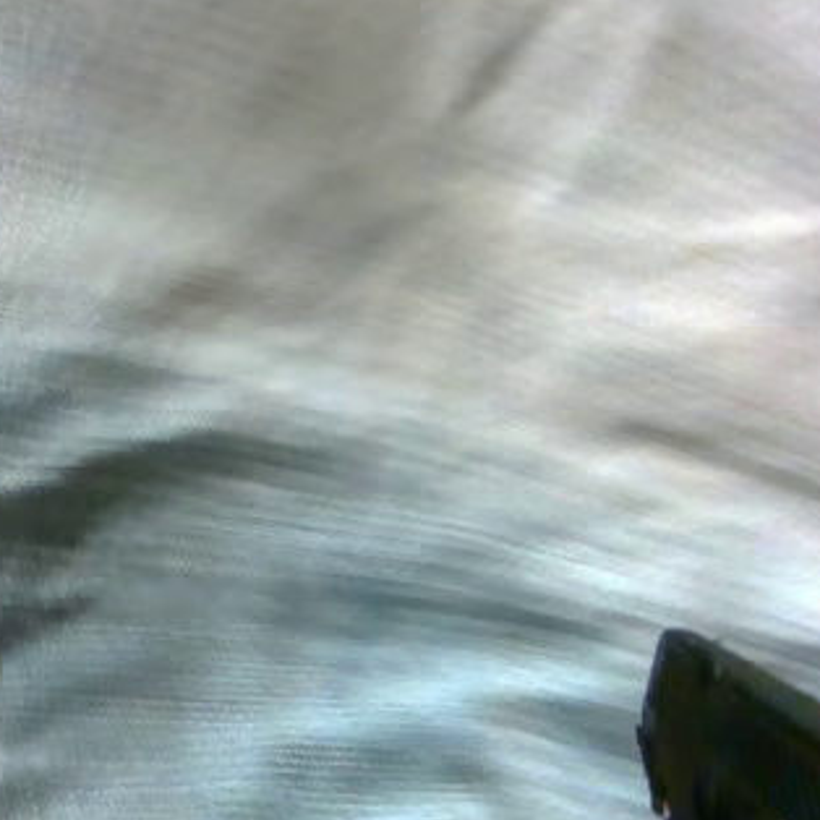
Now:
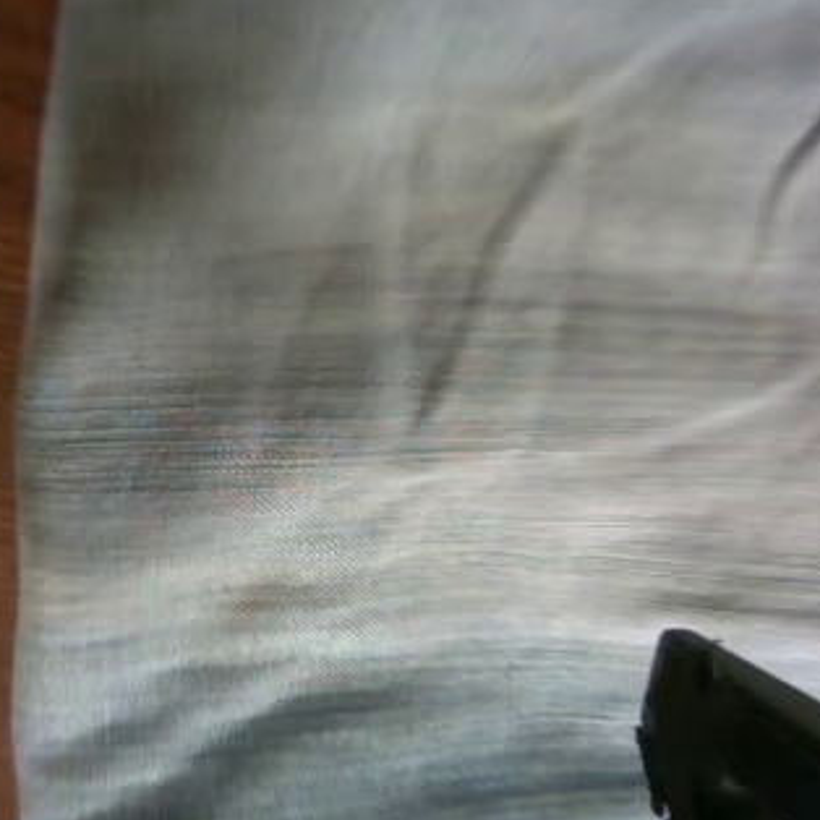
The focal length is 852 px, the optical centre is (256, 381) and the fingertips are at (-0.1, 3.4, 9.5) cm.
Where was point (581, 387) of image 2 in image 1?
[638, 143]
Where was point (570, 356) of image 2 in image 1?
[640, 99]
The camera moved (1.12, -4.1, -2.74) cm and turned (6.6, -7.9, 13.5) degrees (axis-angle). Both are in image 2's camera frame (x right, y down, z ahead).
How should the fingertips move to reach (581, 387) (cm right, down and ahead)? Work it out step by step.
Match in image 1: (638, 143)
Lens distortion: small
With the camera's turn undone = (638, 143) rotated by (-6.6, 7.9, -13.5) degrees = (714, 134)
Parallax in y = 134 - 387 = -253 px
Pixels from centre = 134 - 381 = -247 px
Depth = (focal length * move down - pixels from centre * move ahead) / parallax = (852 * (-4.1) - (-247) * (-2.74)) / (-253) = (-3493.2 - 676.78) / (-253) = -4169.98 / (-253) = 16.5 cm
Right of the camera = (x - centre x) * depth / focal length = (581 - 256) * 16.5 / 852 = 6.3 cm
Down from the camera = (y - centre y) * depth / focal length = (387 - 381) * 16.5 / 852 = 0.1 cm
From the fingertips = (right, down, depth) - fingertips = (6.3, 0.1, 16.5) - (-0.1, 3.4, 9.5) = (6.4, -3.3, 7.0) cm
Would the fingertips close on that exact spot? no
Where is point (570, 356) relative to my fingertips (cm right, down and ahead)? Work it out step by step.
Match in image 1: (640, 99)
Lens distortion: small
With the camera's turn undone = (640, 99) rotated by (-6.6, 7.9, -13.5) degrees = (702, 91)
Parallax in y = 91 - 356 = -265 px
Pixels from centre = 91 - 381 = -290 px
Depth = (focal length * move down - pixels from centre * move ahead) / parallax = (852 * (-4.1) - (-290) * (-2.74)) / (-265) = (-3493.2 - 794.6) / (-265) = -4287.8 / (-265) = 16.2 cm
Right of the camera = (x - centre x) * depth / focal length = (570 - 256) * 16.2 / 852 = 6.0 cm
Down from the camera = (y - centre y) * depth / focal length = (356 - 381) * 16.2 / 852 = -0.5 cm
From the fingertips = (right, down, depth) - fingertips = (6.0, -0.5, 16.2) - (-0.1, 3.4, 9.5) = (6.1, -3.9, 6.7) cm
Would the fingertips close on that exact spot? no
